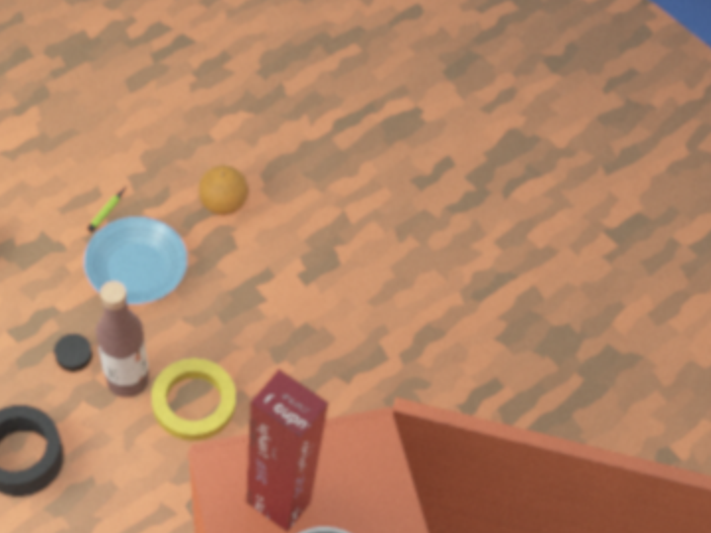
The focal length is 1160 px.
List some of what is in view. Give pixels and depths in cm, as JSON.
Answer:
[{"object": "box", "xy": [283, 449], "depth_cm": 83.5}]

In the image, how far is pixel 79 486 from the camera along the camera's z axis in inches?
58.11

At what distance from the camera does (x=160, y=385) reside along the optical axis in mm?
1539

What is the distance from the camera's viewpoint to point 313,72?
1890mm

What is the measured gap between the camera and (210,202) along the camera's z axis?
1.680 metres

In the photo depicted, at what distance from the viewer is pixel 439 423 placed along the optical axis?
3.418ft

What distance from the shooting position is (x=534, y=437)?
40.96 inches

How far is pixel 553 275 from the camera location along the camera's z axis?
5.655ft

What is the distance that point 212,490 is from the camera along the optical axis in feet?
3.223
